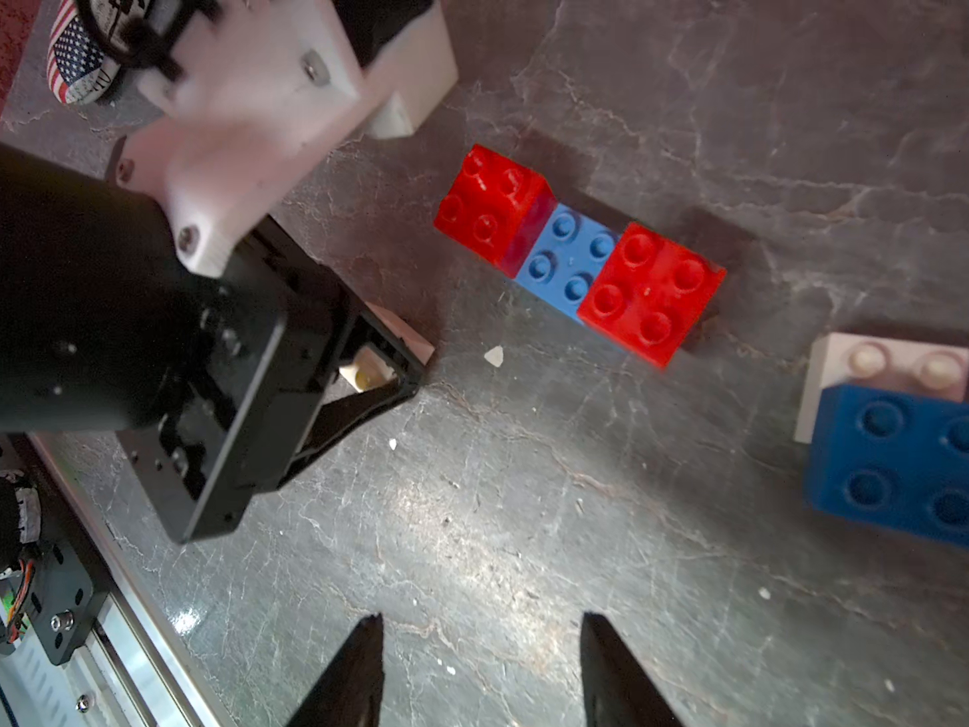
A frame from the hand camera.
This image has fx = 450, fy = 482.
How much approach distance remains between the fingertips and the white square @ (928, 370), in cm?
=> 5.1 centimetres
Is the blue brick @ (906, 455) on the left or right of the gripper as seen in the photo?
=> right
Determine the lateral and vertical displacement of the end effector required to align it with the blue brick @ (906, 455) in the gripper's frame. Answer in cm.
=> right 10.6 centimetres, up 2.4 centimetres
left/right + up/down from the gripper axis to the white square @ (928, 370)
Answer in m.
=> right 0.123 metres, up 0.038 metres
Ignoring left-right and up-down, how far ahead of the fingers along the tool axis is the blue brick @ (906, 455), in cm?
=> 3.1 centimetres
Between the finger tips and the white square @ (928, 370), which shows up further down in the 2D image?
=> the finger tips
